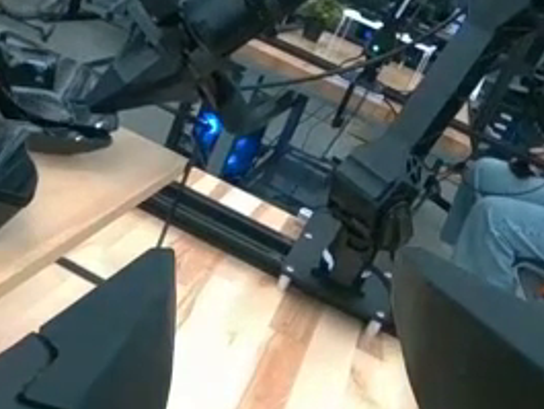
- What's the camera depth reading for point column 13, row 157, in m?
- 0.365 metres
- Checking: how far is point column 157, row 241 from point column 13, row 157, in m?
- 0.360 metres
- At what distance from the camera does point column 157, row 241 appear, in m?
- 0.717 metres
